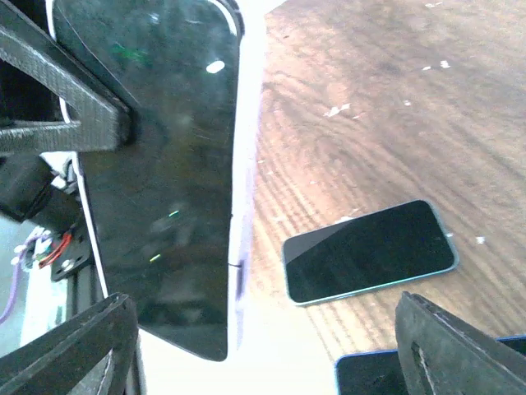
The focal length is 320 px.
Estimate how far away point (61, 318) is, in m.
0.404
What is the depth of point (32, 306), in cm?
43.9
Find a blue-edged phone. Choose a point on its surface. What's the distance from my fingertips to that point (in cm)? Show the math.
Where the fingertips would meet: pixel (266, 313), depth ≈ 9.5 cm
Blue-edged phone: pixel (397, 244), depth ≈ 28.1 cm
Ahead = object depth - fingertip depth = 28.1 - 9.5 = 18.6 cm
Right of the fingertips ≈ 11.8 cm
Down from the fingertips ≈ 0.7 cm
Straight-line distance = √(ahead² + right² + down²) = √(18.6² + 11.8² + 0.7²) = 22.0 cm
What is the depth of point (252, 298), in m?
0.319
